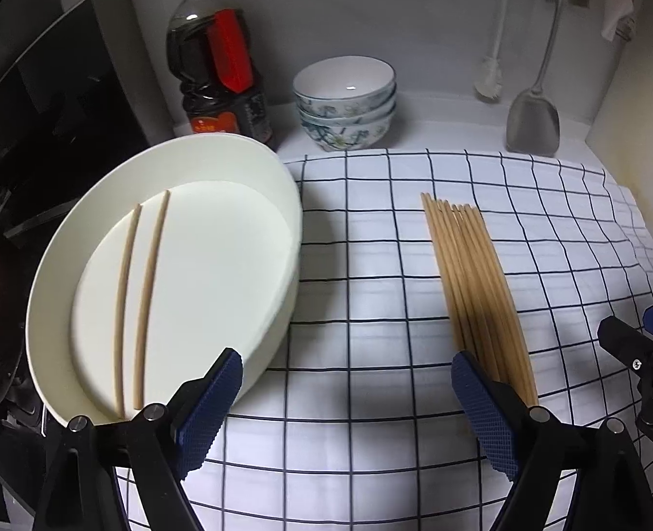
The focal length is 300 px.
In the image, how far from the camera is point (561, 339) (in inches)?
7.79

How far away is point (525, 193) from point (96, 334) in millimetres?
484

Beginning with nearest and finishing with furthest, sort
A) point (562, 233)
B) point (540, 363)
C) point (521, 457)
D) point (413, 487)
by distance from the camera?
point (521, 457) → point (413, 487) → point (540, 363) → point (562, 233)

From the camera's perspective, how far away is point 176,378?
19.2cm

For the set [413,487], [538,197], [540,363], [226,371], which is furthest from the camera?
[538,197]

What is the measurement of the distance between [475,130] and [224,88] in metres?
0.35

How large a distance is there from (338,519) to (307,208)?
27.4 centimetres

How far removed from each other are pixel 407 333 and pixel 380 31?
357 mm

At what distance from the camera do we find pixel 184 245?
261 mm

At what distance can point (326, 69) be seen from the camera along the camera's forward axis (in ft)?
1.01

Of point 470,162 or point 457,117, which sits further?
point 457,117

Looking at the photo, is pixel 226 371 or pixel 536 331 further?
pixel 536 331

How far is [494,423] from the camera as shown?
69 millimetres

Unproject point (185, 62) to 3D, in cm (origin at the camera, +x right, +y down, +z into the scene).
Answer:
(-14.9, -20.8, 23.0)

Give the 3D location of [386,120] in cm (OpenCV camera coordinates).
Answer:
(6.3, -16.0, 29.6)

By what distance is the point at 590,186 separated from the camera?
0.28 m

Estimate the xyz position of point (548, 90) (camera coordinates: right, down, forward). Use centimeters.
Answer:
(34.7, -28.6, 31.3)

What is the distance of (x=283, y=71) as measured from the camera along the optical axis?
0.34 m

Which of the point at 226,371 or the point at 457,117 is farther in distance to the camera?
the point at 457,117

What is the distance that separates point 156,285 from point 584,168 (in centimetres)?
52.9

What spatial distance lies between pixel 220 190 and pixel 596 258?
42.6 centimetres

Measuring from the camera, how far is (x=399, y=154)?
1.032 ft

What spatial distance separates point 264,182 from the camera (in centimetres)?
26.7
